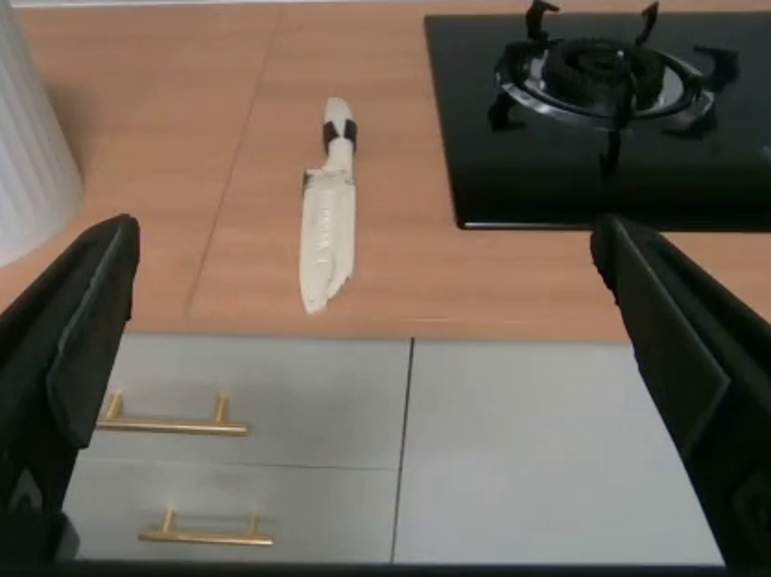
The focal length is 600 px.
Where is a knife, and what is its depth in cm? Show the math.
Pixel: (327, 222)
Endpoints: (300, 204), (356, 206)
Size in pixels = sqrt((356 - 300)**2 + (206 - 204)**2) = 56 px
Physical size ~ 4.4 cm
Depth = focal length * physical size / size in pixels = 600 * 4.4 / 56 = 47.1 cm
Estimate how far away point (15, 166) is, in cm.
43.9
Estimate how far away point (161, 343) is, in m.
0.439
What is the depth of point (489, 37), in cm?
72.9
